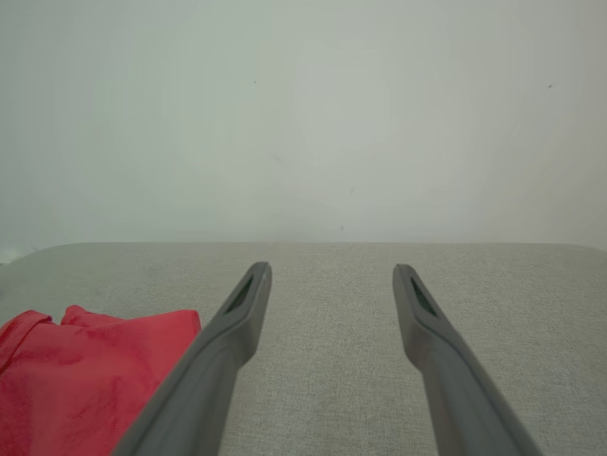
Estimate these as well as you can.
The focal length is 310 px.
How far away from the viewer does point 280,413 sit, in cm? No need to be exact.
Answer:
Its depth is about 24 cm.
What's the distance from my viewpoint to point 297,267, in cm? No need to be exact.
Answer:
Somewhere near 43 cm.
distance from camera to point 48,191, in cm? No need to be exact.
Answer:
Somewhere near 95 cm.
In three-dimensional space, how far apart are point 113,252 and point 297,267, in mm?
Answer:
I'd say 353 mm.
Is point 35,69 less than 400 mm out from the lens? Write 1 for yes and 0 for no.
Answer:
0
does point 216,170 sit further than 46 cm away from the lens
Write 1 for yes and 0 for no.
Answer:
1
